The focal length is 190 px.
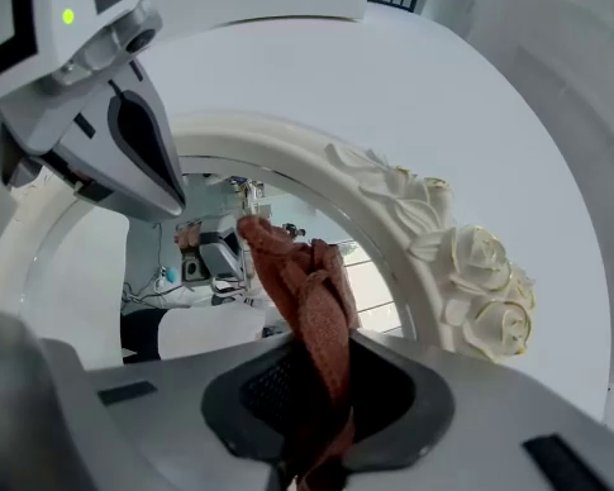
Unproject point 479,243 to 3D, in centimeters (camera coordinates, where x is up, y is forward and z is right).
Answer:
(-0.1, 9.6, 11.2)

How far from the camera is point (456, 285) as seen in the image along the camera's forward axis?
0.10 metres

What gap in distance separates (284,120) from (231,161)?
0.233ft

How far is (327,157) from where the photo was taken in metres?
0.15

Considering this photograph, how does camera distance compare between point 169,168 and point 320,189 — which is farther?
point 320,189

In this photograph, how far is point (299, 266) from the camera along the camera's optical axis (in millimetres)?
103

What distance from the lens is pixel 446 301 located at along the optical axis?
104mm

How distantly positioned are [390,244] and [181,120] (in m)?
0.26

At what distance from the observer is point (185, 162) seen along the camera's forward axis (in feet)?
0.67

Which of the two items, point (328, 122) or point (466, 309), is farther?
point (328, 122)

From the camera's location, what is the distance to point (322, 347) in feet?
0.28

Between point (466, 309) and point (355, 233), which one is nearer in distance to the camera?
point (466, 309)

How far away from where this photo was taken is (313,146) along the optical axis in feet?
0.50

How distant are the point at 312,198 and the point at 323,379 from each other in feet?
0.49

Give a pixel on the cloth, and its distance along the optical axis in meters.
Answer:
[307,314], 0.089 meters

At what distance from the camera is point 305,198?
0.628 ft

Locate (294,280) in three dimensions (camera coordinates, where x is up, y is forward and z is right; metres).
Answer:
(-0.018, 0.100, -0.007)

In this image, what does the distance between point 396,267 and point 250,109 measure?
0.714 feet
